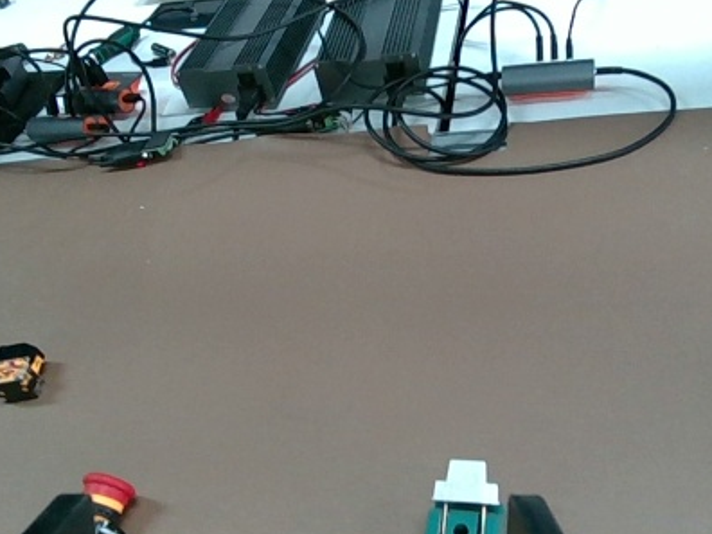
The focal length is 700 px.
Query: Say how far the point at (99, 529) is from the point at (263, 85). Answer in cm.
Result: About 53.0 centimeters, straight-line.
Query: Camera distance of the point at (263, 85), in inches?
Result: I'd estimate 32.3 inches.
